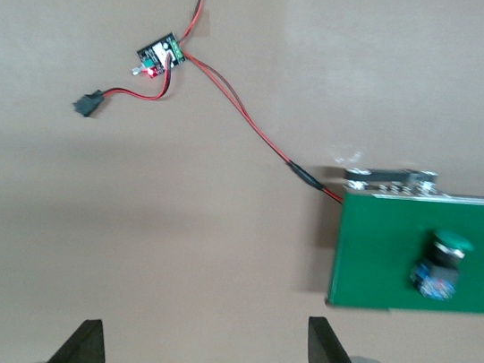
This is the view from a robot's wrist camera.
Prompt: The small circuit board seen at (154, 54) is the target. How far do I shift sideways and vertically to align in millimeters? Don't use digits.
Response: Left eighty-two millimetres / up two hundred nine millimetres

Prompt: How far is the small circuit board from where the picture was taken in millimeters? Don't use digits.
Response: Four hundred seventeen millimetres

